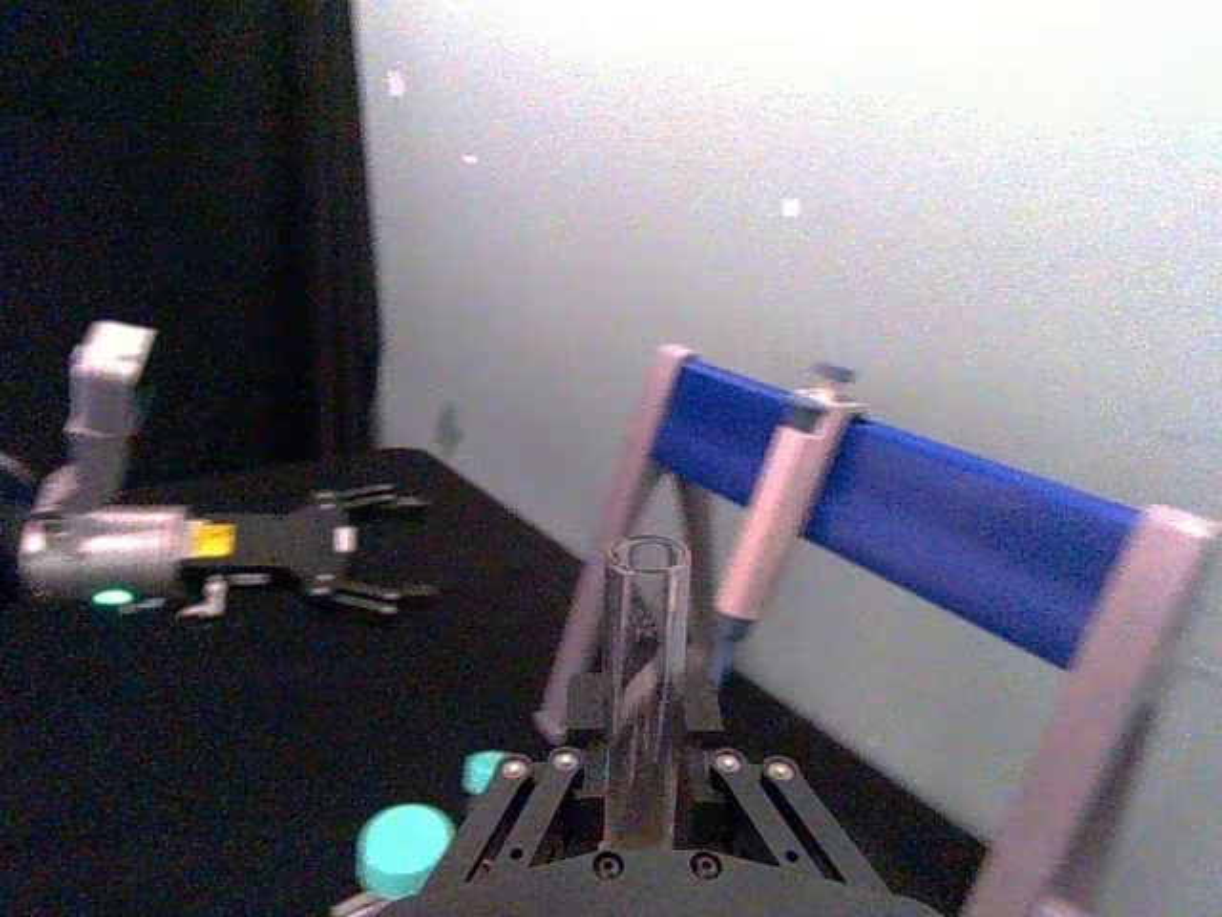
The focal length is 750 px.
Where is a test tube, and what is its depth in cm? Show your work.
Position in the image: (642, 606)
Edge pixels: (609, 692), (679, 692)
Size in the image = 679 − 609 = 70 px
Actual size ≈ 1.3 cm
Depth = focal length × actual size / size in the image = 750 × 1.3 / 70 = 13.9 cm
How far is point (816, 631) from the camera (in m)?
0.551
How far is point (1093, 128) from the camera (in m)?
0.367
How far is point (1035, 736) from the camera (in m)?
0.440
